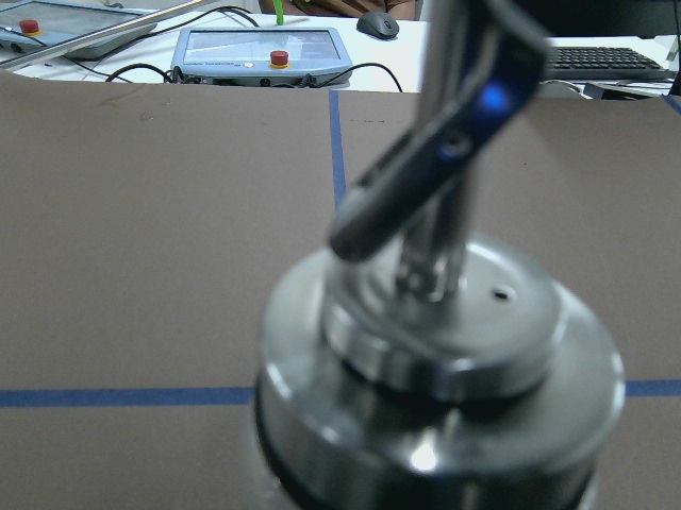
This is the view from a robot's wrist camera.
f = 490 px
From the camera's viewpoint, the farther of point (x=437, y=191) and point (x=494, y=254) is point (x=494, y=254).
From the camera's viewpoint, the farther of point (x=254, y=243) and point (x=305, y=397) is point (x=254, y=243).
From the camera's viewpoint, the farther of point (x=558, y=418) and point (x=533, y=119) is point (x=533, y=119).
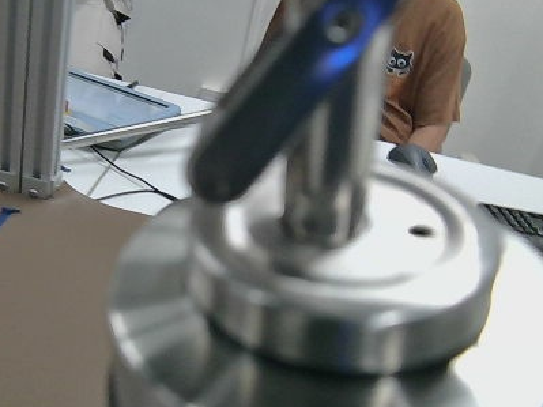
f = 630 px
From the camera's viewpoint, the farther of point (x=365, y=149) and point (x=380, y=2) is point (x=365, y=149).
